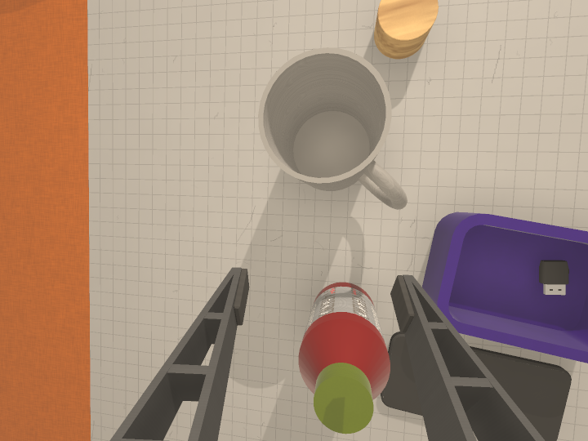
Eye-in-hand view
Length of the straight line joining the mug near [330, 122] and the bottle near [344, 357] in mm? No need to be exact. 192 millimetres
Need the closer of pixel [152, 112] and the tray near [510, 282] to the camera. the tray near [510, 282]
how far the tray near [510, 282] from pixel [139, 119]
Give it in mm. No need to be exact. 374 millimetres
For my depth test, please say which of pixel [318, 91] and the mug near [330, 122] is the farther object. the mug near [330, 122]
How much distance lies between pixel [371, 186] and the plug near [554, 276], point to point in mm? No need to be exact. 161 millimetres
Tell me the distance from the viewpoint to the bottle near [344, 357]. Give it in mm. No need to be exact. 168 millimetres
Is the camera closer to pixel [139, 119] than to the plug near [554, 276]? no
